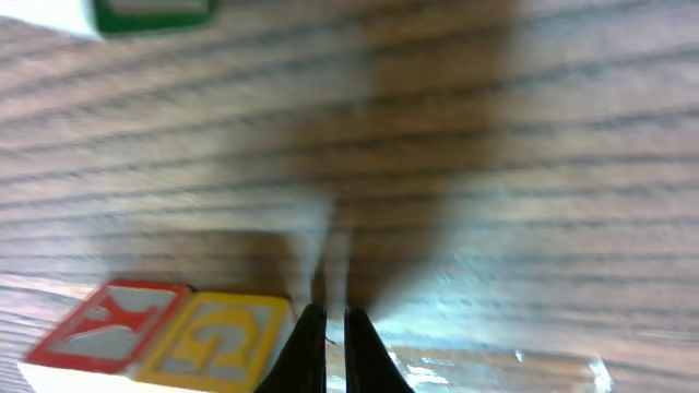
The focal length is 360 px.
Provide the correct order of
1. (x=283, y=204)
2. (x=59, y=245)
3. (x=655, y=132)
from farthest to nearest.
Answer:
1. (x=59, y=245)
2. (x=283, y=204)
3. (x=655, y=132)

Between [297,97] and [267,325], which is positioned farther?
[267,325]

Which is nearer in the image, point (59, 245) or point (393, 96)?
point (393, 96)

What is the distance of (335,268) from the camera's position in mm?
92

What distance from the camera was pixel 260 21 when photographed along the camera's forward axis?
0.218 feet

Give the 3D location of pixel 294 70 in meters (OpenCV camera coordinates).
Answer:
(-0.010, -0.025, 0.070)

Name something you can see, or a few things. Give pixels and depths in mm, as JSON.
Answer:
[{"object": "red-lettered neighbour", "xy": [115, 321], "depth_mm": 94}]

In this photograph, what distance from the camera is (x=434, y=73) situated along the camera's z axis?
0.214 ft

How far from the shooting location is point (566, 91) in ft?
0.206

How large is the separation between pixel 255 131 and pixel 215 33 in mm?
20

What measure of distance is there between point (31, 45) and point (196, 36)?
0.040 metres

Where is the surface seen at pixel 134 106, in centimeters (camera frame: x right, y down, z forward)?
(-4.8, -2.0, 8.0)

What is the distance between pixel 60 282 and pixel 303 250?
0.288 feet

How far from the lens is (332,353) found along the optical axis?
0.353 feet

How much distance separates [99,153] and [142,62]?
0.029 meters

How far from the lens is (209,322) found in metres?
0.094

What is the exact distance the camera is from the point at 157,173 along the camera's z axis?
87 millimetres

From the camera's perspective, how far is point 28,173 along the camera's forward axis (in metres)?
0.095
